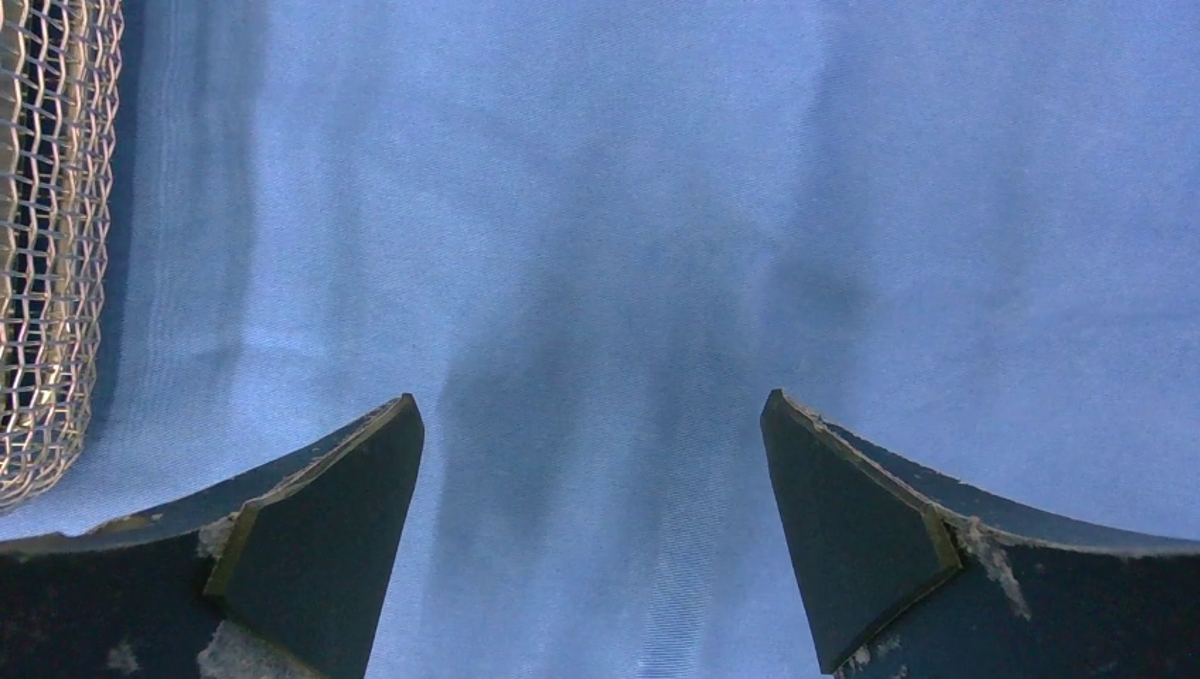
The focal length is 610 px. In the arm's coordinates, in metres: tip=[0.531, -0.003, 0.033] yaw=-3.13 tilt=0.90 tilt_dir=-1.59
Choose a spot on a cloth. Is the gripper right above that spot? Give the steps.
Cloth: pixel (595, 184)
Where the gripper would land: (588, 403)
Offset right in the image ≈ 0.002 m
Offset up in the image ≈ 0.060 m
Image right, in the arm's axes = (cos(yaw), sin(yaw)) = (cos(-3.13), sin(-3.13)) = (-1.000, -0.012)
Image up, in the arm's axes = (-sin(yaw), cos(yaw)) = (0.012, -1.000)
Move = offset right × image right + offset up × image up = 0.002 × (-1.000, -0.012) + 0.060 × (0.012, -1.000) = (-0.001, -0.060) m
Target = tip + move = (0.531, -0.003) + (-0.001, -0.060) = (0.530, -0.063) m
Length of the move = √((-0.001)² + (-0.060)²) = 0.060 m
Lined up (within 0.02 m)? 0.060 ≥ 0.02, so no
